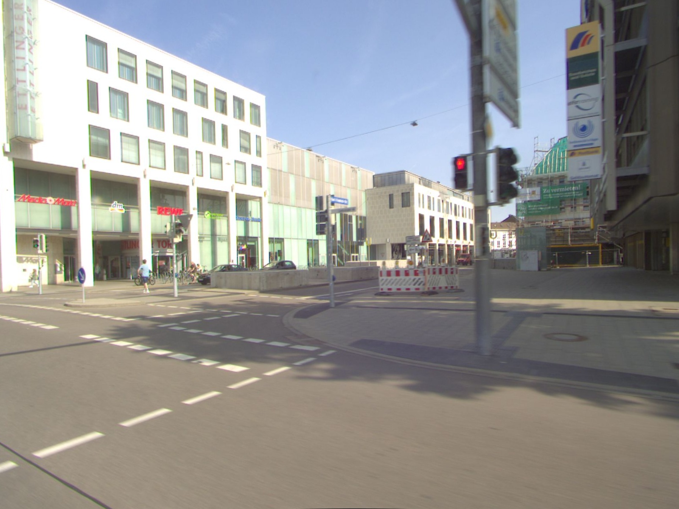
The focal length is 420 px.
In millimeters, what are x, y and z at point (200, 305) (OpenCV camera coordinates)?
(-5029, 1791, 15236)

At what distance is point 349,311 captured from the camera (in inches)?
501

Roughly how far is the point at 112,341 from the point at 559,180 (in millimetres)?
64173

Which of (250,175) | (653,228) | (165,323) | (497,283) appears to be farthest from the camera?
(250,175)

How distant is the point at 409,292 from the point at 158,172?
101 ft

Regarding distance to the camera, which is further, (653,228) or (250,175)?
(250,175)

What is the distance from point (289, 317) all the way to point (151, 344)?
431 cm

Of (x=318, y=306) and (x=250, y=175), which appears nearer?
(x=318, y=306)

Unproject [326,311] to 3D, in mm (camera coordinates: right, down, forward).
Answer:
(-408, 1684, 12867)

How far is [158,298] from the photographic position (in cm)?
1794

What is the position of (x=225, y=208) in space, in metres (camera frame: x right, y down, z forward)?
(-13.57, -5.30, 50.53)

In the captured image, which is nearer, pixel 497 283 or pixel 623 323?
pixel 623 323

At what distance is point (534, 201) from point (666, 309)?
55.5m

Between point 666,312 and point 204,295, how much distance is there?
54.7ft

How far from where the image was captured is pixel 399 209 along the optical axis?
7386 cm

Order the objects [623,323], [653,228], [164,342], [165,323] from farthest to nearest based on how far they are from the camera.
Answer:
[653,228] > [165,323] > [623,323] > [164,342]

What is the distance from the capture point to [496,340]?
25.7 ft

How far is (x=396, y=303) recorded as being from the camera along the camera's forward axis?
14.4 metres

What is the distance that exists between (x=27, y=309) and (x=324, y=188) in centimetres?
5493

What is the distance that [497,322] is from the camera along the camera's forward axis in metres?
9.73

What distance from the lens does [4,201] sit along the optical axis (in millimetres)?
30153

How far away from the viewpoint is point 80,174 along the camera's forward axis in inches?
1349

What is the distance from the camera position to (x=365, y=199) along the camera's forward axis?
77.8 metres
